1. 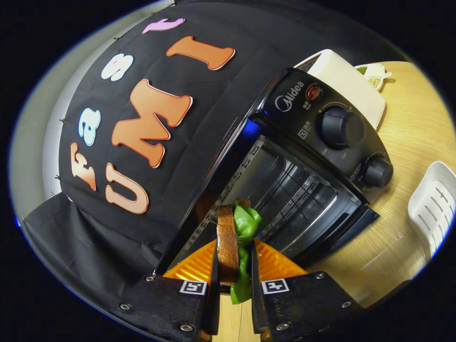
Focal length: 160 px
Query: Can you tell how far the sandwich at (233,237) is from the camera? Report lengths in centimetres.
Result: About 11 centimetres.
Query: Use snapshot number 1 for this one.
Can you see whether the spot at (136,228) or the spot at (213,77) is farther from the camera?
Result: The spot at (136,228), it's more distant.
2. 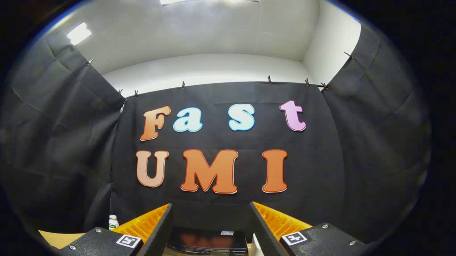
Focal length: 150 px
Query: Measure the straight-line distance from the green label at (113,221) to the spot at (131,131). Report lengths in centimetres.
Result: My estimate is 85 centimetres.
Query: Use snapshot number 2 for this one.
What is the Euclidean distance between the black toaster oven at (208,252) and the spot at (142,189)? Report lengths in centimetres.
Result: 72 centimetres
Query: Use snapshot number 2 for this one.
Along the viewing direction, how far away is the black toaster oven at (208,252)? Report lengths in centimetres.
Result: The depth is 25 centimetres.
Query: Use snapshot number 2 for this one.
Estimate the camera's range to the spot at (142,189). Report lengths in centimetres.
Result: Looks like 75 centimetres.
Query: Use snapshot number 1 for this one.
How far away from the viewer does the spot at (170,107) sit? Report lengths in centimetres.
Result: 50 centimetres, roughly.
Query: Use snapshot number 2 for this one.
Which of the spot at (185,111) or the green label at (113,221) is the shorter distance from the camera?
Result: Looks like the green label at (113,221).
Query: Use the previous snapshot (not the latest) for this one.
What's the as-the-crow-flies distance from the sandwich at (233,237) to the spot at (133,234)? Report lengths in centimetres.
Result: approx 93 centimetres
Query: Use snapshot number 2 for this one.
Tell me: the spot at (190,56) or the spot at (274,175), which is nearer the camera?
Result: The spot at (274,175) is closest.
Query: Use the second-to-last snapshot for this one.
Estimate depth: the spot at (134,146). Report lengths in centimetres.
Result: 56 centimetres, roughly.
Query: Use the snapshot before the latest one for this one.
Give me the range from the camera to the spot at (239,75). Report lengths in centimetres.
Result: That's 46 centimetres.
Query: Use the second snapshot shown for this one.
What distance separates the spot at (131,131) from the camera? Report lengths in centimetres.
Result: The spot at (131,131) sits about 100 centimetres away.
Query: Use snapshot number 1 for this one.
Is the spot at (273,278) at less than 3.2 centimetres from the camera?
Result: no
